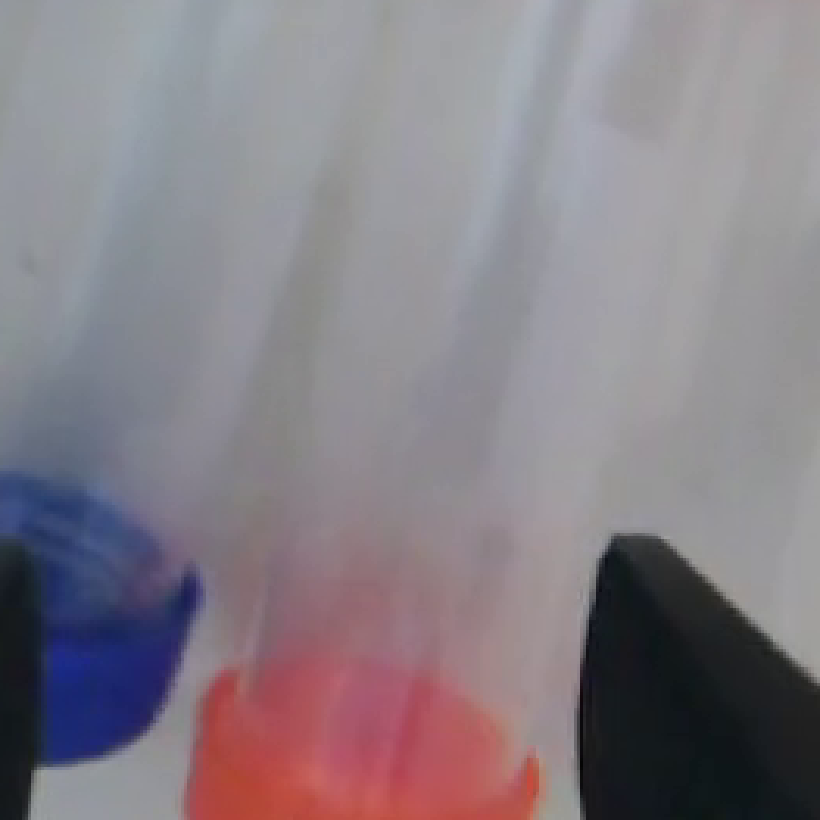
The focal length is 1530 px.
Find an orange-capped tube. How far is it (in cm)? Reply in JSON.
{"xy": [356, 805], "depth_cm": 14.8}
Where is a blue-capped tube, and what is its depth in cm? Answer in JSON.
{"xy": [73, 637], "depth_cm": 14.3}
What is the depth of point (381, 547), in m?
0.170
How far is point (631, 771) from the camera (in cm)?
10.5
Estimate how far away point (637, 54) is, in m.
0.155
